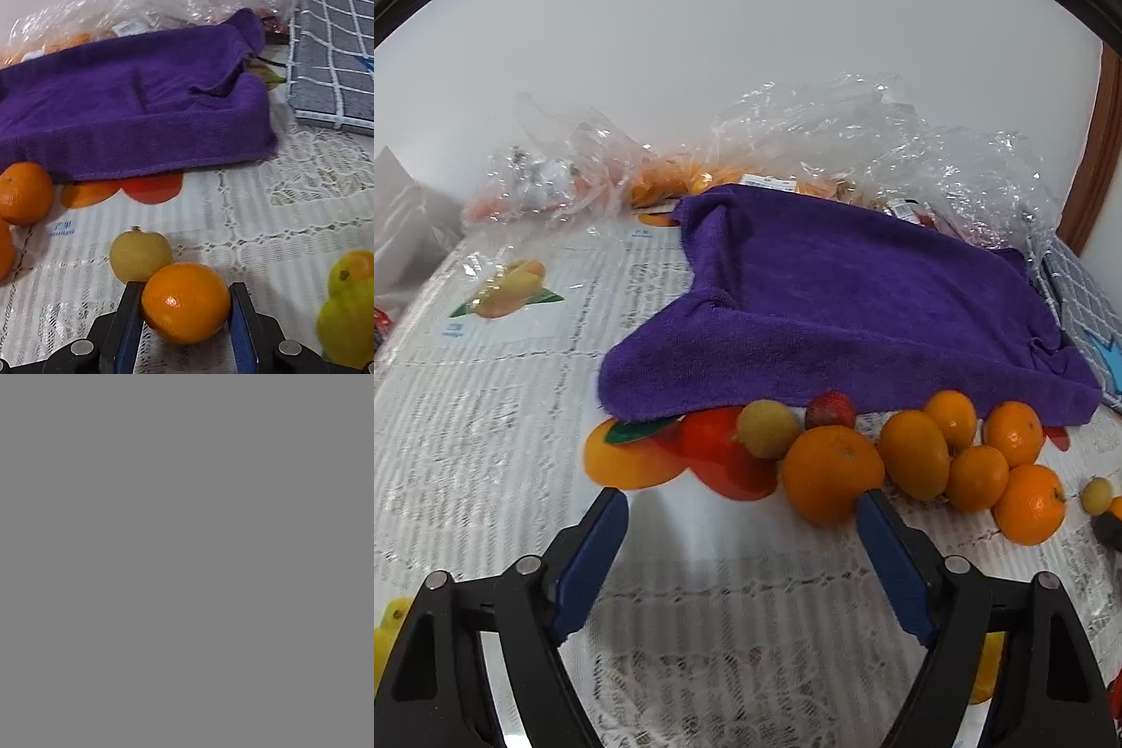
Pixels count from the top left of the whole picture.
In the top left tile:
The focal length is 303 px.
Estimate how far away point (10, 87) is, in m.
0.336
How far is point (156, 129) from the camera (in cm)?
16.7
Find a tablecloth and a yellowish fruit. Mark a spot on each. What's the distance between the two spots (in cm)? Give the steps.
Tablecloth: at (277, 224), depth ≈ 15.1 cm
Yellowish fruit: at (140, 253), depth ≈ 12.2 cm
Difference in the image plane ≈ 6.7 cm
Depth difference = 15.1 - 12.2 = 2.9 cm
Straight-line distance = √(difference in the image plane² + depth difference²) = √(6.7² + 2.9²) = 7.3 cm
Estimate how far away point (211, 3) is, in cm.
31.8
